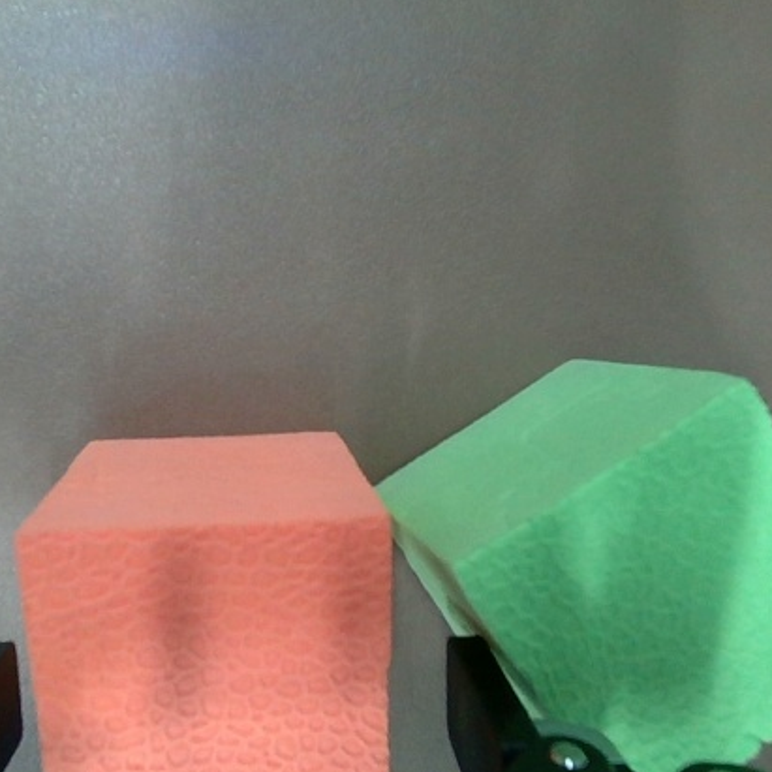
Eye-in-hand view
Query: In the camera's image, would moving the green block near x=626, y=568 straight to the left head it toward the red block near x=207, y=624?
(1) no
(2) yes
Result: 2
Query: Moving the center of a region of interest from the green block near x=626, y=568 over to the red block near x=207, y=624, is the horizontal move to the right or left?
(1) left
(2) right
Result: 1
